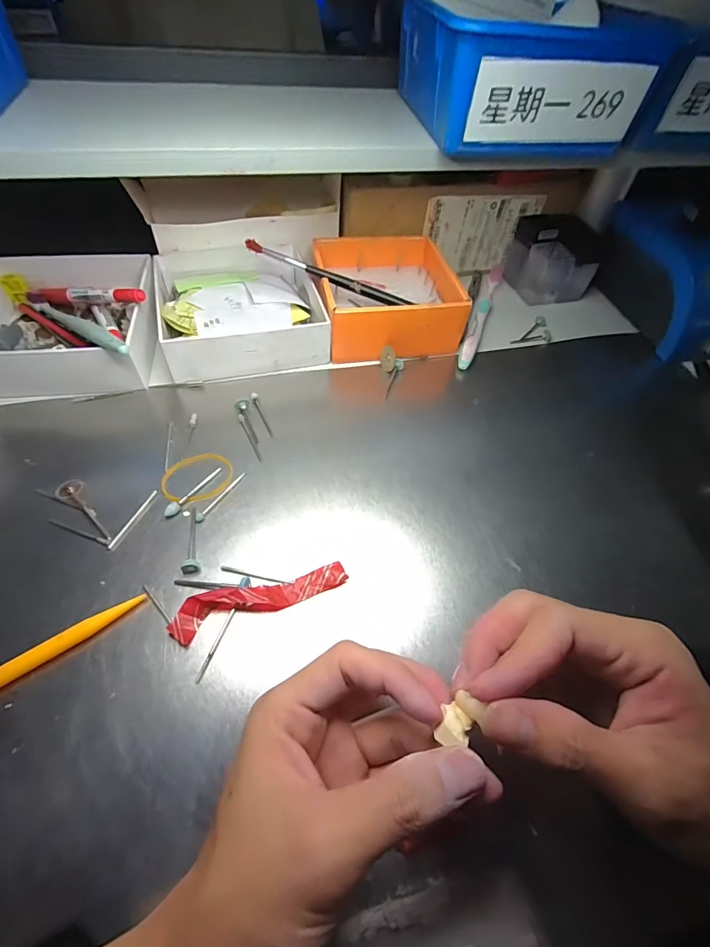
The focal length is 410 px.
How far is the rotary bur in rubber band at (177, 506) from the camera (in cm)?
26.6
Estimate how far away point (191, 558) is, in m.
0.240
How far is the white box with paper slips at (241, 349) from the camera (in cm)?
36.3
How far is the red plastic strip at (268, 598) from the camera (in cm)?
22.5
